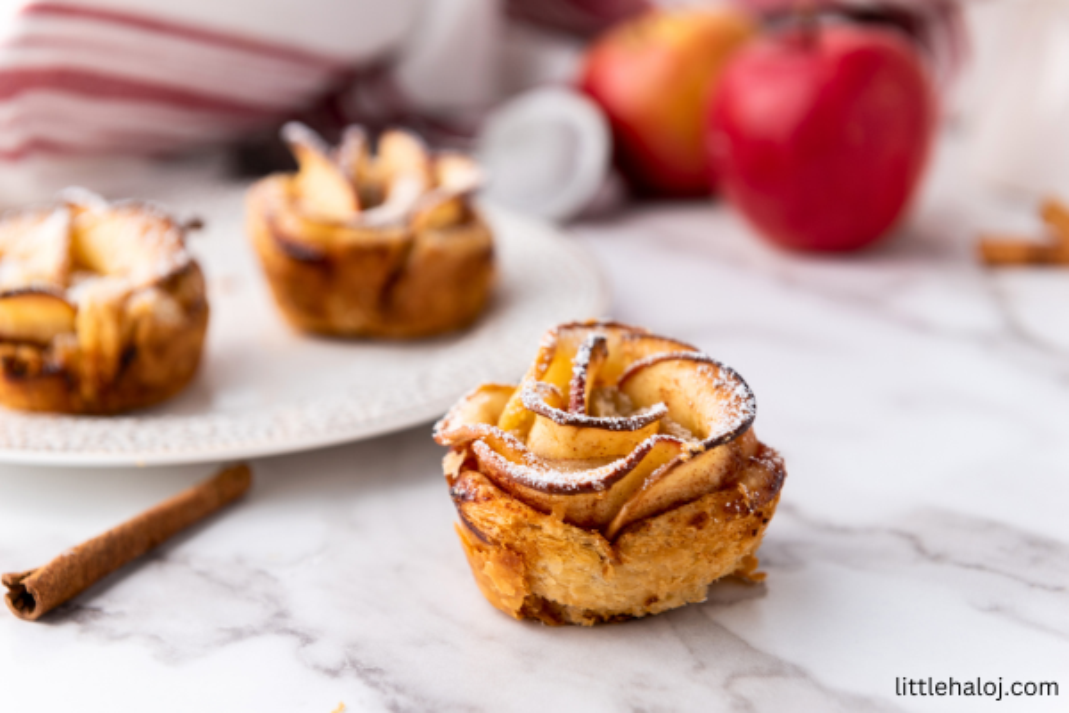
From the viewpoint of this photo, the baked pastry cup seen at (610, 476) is 31 centimetres away.
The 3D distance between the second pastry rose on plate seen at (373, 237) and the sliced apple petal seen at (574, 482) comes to 17 centimetres.
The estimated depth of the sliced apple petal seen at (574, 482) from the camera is 31 centimetres.
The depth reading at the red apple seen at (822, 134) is 52 centimetres.
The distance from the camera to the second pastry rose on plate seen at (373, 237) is 45 centimetres.
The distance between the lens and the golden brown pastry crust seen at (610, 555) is 31 centimetres.
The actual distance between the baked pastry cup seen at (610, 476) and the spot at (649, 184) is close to 34 centimetres.
